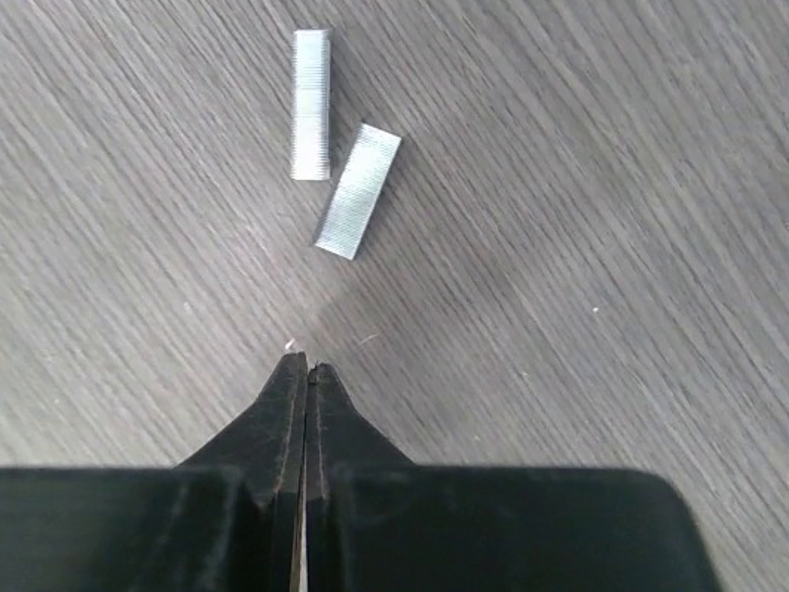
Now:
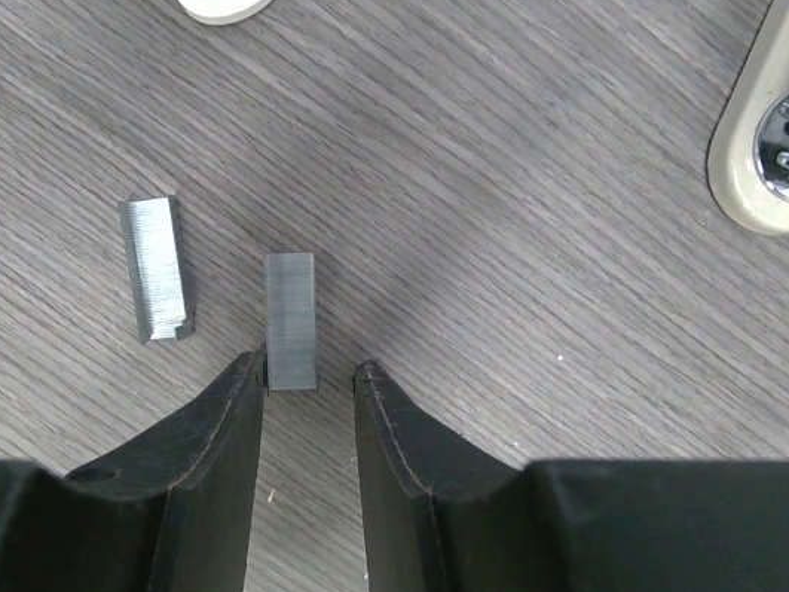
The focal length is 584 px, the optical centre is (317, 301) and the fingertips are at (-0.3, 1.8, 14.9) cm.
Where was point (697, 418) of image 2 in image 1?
[706, 411]
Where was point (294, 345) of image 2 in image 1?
[354, 214]
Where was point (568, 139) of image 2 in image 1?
[685, 100]
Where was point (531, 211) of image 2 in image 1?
[620, 161]
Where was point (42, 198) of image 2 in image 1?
[174, 9]
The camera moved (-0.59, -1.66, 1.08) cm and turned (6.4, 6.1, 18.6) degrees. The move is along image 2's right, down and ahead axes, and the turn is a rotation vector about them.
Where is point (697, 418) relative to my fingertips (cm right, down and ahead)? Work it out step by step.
Match in image 1: (706, 411)
Lens distortion: small
Corrected for the turn = (706, 411) rotated by (-6.4, -6.1, -18.6) degrees = (651, 354)
Shift in y = 354 - 418 = -64 px
Pixels from centre = 354 - 301 = 53 px
Depth = (focal length * move down - pixels from centre * move ahead) / shift = (584 * (-1.66) - 53 * 1.08) / (-64) = (-969.44 - 57.24) / (-64) = -1026.68 / (-64) = 16.0 cm
Right of the camera = (x - centre x) * depth / focal length = (697 - 317) * 16.0 / 584 = 10.4 cm
Down from the camera = (y - centre y) * depth / focal length = (418 - 301) * 16.0 / 584 = 3.2 cm
Offset = (right, down, depth) - fingertips = (10.4, 3.2, 16.0) - (-0.3, 1.8, 14.9) = (10.7, 1.4, 1.1) cm
If I closed now, would that point be between the fingertips? no
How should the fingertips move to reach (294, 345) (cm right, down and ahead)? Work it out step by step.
Match in image 1: (354, 214)
Lens distortion: small
Corrected for the turn = (354, 214) rotated by (-6.4, -6.1, -18.6) degrees = (274, 282)
Shift in y = 282 - 345 = -63 px
Pixels from centre = 282 - 301 = -19 px
Depth = (focal length * move down - pixels from centre * move ahead) / shift = (584 * (-1.66) - (-19) * 1.08) / (-63) = (-969.44 - (-20.52)) / (-63) = -948.92 / (-63) = 15.1 cm
Right of the camera = (x - centre x) * depth / focal length = (294 - 317) * 15.1 / 584 = -0.6 cm
Down from the camera = (y - centre y) * depth / focal length = (345 - 301) * 15.1 / 584 = 1.1 cm
Offset = (right, down, depth) - fingertips = (-0.6, 1.1, 15.1) - (-0.3, 1.8, 14.9) = (-0.3, -0.7, 0.2) cm
If I closed now, would that point be between the fingertips? maybe
